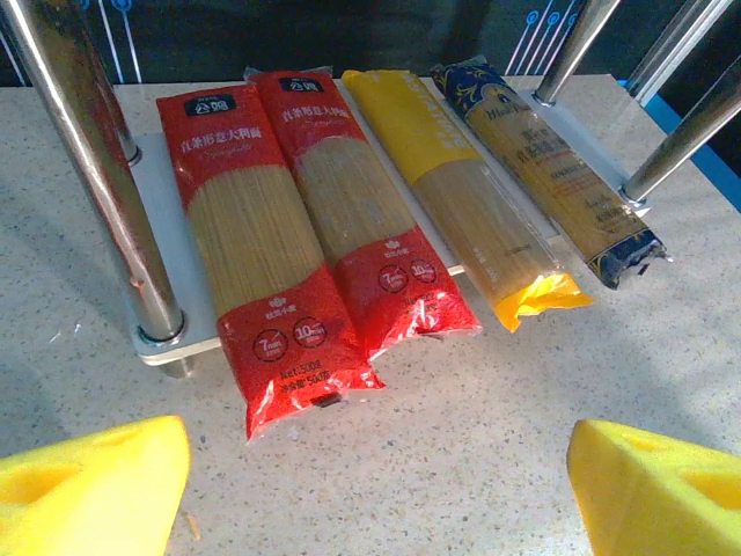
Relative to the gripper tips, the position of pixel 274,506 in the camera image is lower.
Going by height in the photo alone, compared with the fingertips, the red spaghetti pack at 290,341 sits higher.
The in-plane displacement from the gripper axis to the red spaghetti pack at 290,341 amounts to 2.1 inches to the left and 3.3 inches down.
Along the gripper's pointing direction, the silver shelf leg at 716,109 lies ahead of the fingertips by 13.0 inches.
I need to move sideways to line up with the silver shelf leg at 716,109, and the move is 11.0 inches to the right.
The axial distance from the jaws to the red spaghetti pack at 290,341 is 6.1 inches.
